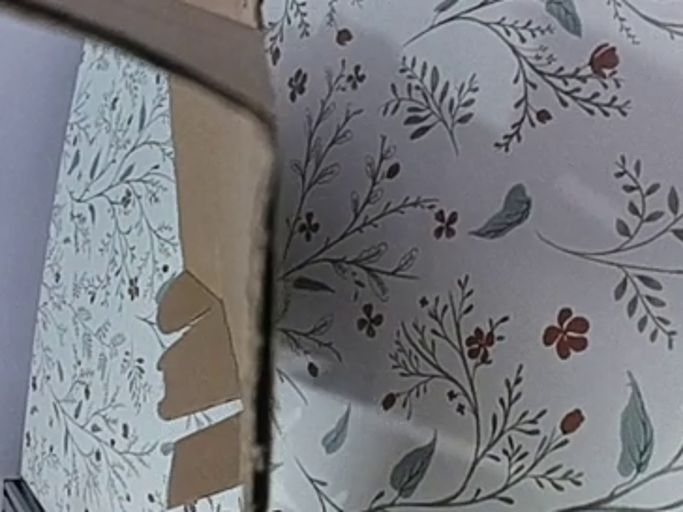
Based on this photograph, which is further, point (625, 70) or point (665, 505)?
point (625, 70)

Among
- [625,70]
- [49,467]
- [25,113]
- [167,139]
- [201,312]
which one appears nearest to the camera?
[625,70]

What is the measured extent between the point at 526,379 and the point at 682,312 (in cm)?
6.1

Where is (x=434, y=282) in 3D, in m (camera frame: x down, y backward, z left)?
(0.010, -0.252, -0.037)

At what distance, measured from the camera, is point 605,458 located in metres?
0.19

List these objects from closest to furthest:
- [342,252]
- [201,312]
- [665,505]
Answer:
1. [665,505]
2. [342,252]
3. [201,312]

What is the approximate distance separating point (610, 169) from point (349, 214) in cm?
12.5

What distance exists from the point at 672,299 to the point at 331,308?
0.510ft

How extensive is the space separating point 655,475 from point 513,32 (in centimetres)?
16.6

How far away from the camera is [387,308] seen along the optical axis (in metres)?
0.27

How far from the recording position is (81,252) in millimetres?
535

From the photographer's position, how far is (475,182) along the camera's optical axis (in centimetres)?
24.3

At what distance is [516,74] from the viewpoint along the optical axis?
0.761 ft

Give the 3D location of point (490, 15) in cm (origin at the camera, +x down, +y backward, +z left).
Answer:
(-9.5, -24.3, -6.3)

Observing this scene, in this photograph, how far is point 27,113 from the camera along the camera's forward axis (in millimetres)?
636

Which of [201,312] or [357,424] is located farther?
[201,312]

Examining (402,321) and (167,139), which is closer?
(402,321)

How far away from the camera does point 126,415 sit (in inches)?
17.12

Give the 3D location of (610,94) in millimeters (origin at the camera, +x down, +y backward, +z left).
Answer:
(-53, -203, -94)

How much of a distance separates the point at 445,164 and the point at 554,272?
0.219 feet

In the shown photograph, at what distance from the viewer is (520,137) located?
22.9cm

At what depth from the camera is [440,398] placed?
9.55 inches

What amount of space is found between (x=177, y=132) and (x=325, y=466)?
0.25 m
